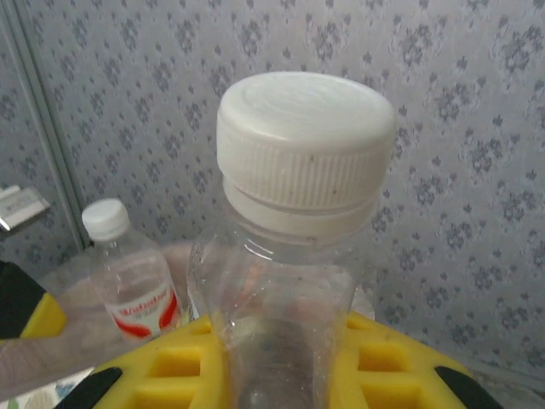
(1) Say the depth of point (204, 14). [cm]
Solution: Its depth is about 50.4 centimeters.
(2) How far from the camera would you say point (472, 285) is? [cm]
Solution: 53.5 centimeters from the camera.
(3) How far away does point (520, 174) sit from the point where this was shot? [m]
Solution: That's 0.437 meters.
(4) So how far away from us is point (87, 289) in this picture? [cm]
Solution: It's roughly 31.2 centimeters from the lens.
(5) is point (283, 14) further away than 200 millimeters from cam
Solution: yes
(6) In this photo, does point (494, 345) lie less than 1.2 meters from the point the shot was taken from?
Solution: yes
